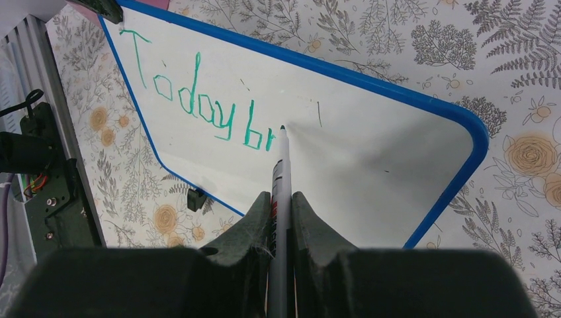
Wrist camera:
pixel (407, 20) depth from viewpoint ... 323 millimetres
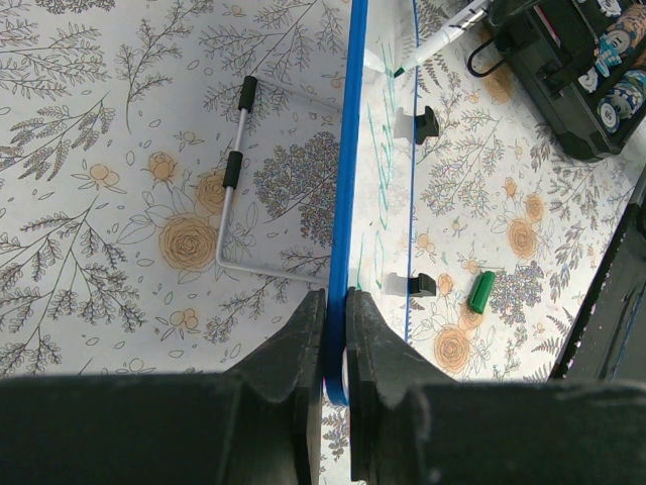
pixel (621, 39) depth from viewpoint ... 478 millimetres
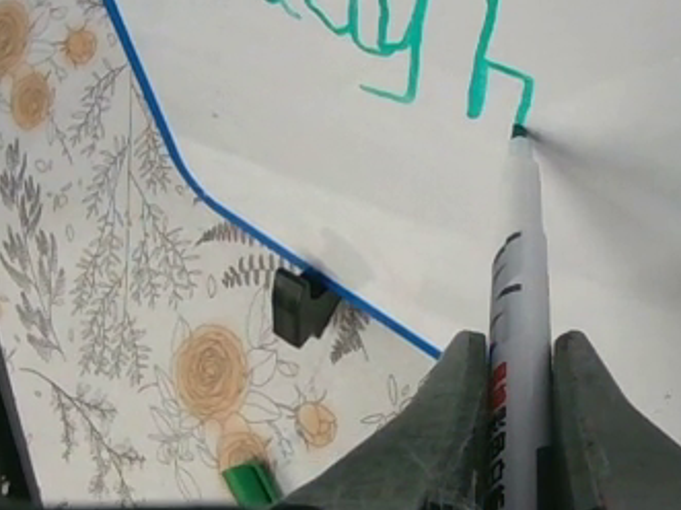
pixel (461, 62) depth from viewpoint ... 190 millimetres
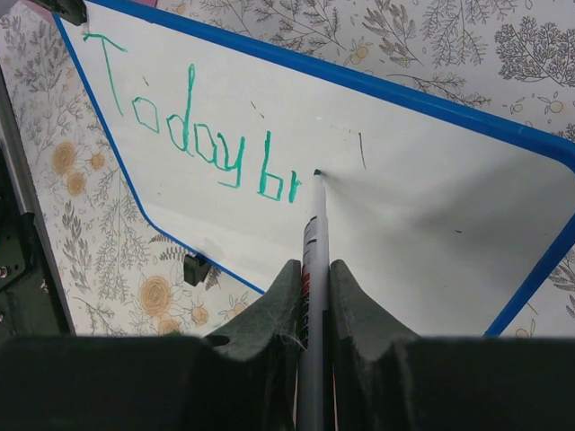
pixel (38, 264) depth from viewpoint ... 473 millimetres
